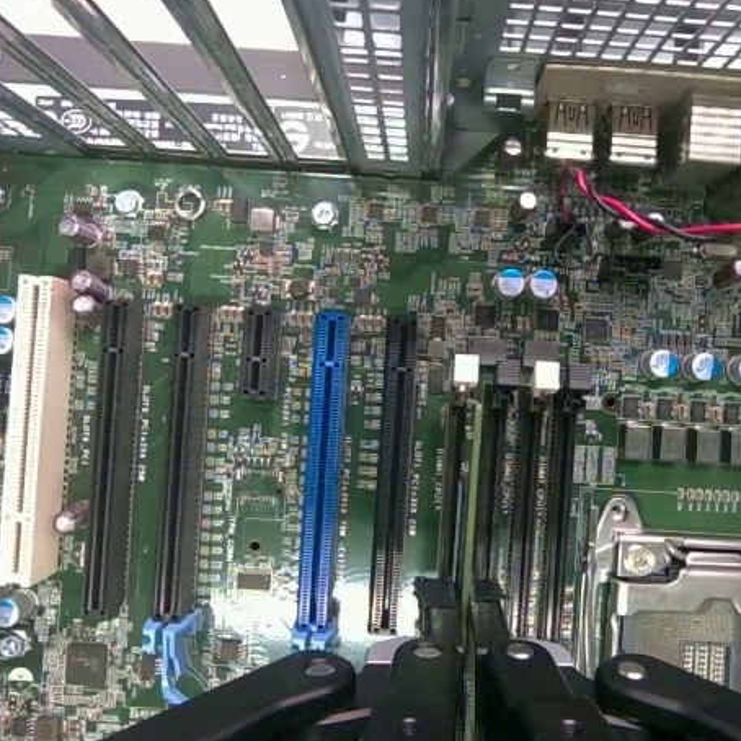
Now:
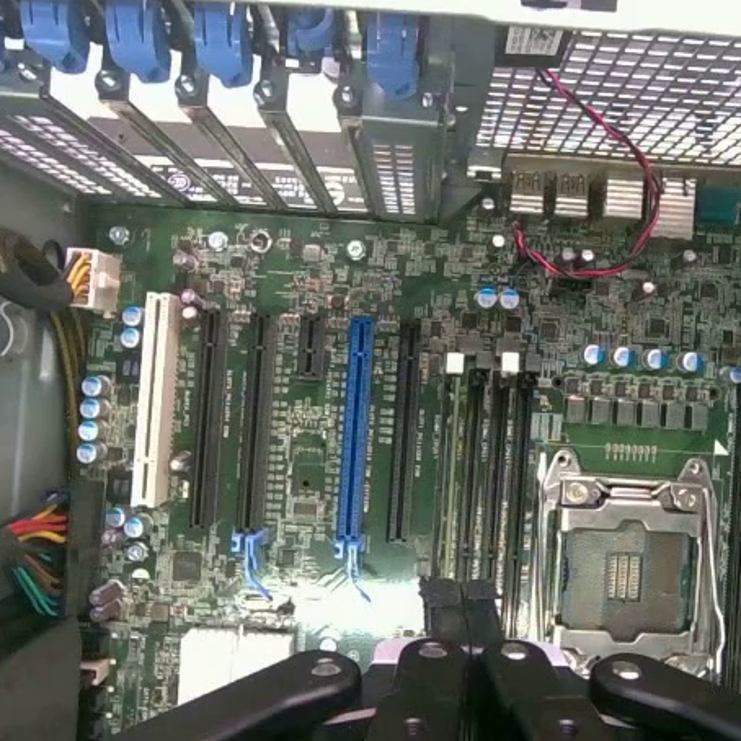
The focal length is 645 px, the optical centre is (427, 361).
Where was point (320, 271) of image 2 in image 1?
[275, 246]
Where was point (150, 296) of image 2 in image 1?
[25, 280]
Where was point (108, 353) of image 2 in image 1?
out of view
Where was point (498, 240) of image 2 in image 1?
[528, 200]
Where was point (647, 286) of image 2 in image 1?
[740, 265]
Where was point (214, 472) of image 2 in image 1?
[124, 530]
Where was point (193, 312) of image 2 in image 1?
[89, 304]
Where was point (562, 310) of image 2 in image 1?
[616, 301]
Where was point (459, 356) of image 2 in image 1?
[472, 363]
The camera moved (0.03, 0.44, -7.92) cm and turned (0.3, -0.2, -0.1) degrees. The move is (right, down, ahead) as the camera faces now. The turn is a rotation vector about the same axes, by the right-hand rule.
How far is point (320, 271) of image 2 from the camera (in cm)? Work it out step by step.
Match in image 1: (275, 246)
Lens distortion: small
Without the rotation = (275, 246) rotated by (-0.3, 0.2, 0.1) degrees = (278, 249)
Shift in x = 278 − 320 = -42 px
Pixels from centre = 278 − 427 = -149 px
Depth = (focal length × move right − pixels from centre × move ahead) ÷ shift = (645 × 0.03 − (-149) × (-7.92)) ÷ (-42) = (19.35 − 1180.08) ÷ (-42) = -1160.73 ÷ (-42) = 27.6 cm
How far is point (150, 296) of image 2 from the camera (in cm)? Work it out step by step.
Match in image 1: (25, 280)
Lens distortion: small
Without the rotation = (25, 280) rotated by (-0.3, 0.2, 0.1) degrees = (29, 283)
Shift in x = 29 − 150 = -121 px
Pixels from centre = 29 − 427 = -398 px
Depth = (focal length × move right − pixels from centre × move ahead) ÷ shift = (645 × 0.03 − (-398) × (-7.92)) ÷ (-121) = (19.35 − 3152.16) ÷ (-121) = -3132.81 ÷ (-121) = 25.9 cm
